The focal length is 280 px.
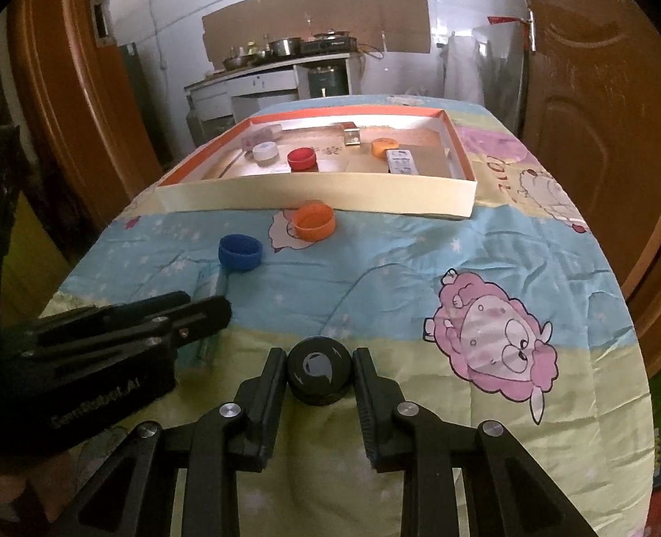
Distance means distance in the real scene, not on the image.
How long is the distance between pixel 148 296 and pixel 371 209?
0.604 feet

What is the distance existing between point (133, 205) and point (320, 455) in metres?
0.37

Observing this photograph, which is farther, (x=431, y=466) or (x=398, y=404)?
(x=398, y=404)

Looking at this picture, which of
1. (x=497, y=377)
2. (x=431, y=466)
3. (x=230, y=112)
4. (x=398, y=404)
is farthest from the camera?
(x=230, y=112)

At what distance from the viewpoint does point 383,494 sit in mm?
82

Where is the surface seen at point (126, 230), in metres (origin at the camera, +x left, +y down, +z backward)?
(0.234, -0.048, -0.259)

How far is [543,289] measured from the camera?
140 millimetres

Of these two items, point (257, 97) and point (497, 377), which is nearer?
point (497, 377)

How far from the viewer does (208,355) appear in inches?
5.44

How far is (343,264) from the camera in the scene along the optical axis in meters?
0.17

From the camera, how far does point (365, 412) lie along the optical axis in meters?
0.08

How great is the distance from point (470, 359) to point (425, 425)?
65mm

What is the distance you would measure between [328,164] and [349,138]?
51mm

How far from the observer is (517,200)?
210 mm

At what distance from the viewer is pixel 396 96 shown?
1.805 ft

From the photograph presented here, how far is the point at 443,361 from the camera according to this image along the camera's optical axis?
121 mm

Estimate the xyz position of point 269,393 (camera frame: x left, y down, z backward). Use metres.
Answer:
(0.020, 0.042, -0.086)

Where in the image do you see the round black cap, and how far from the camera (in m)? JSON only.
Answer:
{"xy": [320, 373], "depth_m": 0.110}
